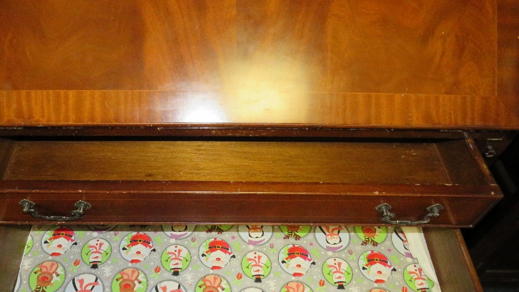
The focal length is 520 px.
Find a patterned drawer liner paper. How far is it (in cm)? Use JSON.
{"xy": [229, 267], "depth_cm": 79.8}
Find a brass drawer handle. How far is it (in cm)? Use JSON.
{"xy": [55, 218], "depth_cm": 67.7}
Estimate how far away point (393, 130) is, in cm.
70.0
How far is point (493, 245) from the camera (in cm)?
89.5
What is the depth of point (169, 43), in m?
0.699
